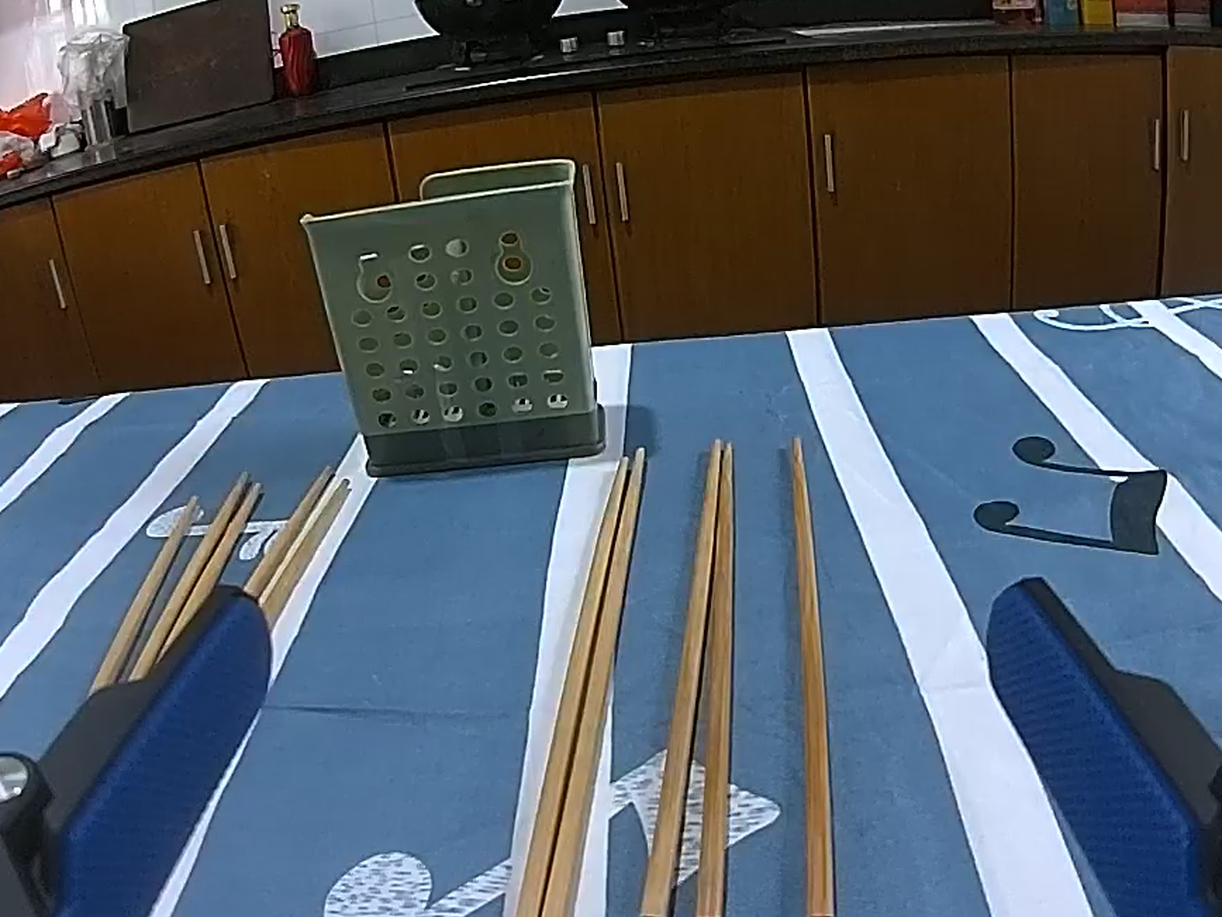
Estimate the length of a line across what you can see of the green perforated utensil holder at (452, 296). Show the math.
Real span ≈ 12.9 cm
Edge pixels: (332, 334), (586, 305)
Apparent span = √((586 − 332)² + (334 − 305)²) = 256 px
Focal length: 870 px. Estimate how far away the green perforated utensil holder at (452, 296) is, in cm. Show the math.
Depth = focal length × real span ÷ apparent span = 870 × 12.9 ÷ 256 = 43.8 cm
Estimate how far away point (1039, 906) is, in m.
0.177
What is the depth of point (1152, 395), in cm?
43.7
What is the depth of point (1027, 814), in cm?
20.7
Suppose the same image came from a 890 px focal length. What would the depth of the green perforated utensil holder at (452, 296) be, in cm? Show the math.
Depth = focal length × real span ÷ apparent span = 890 × 12.9 ÷ 256 = 44.8 cm
